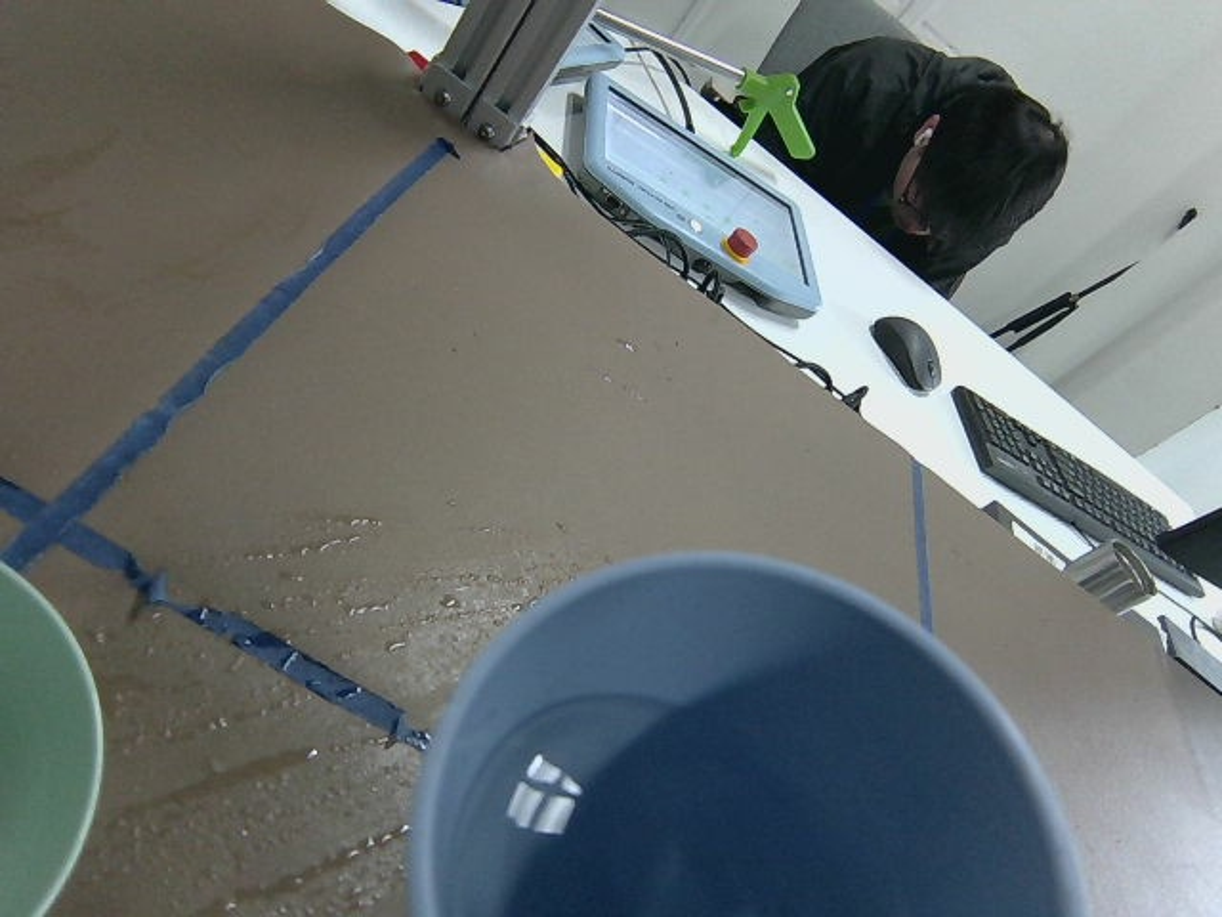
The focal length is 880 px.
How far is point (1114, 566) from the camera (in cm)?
74.0
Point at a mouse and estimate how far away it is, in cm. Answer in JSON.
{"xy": [902, 339], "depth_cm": 102.5}
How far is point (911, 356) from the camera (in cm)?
101.8
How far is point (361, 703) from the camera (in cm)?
29.5
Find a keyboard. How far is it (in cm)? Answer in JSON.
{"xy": [1016, 457], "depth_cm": 103.3}
